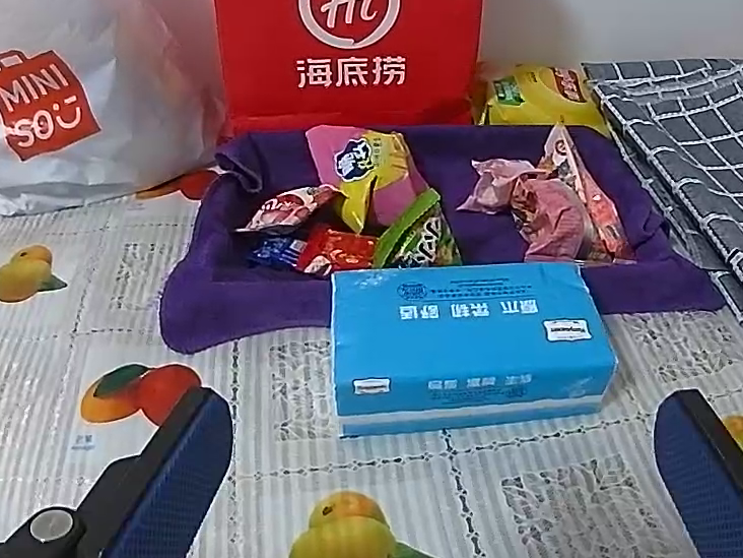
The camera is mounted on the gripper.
Prompt: Panning which way, right or left, would be sensible if you want the white Miniso plastic bag seen at x=40, y=62 centred in the shot?
Options: right | left
Response: left

Prompt: Which side, right or left, should the arm veer to avoid clipping the yellow snack bag seen at x=531, y=94?
Options: left | right
Response: left

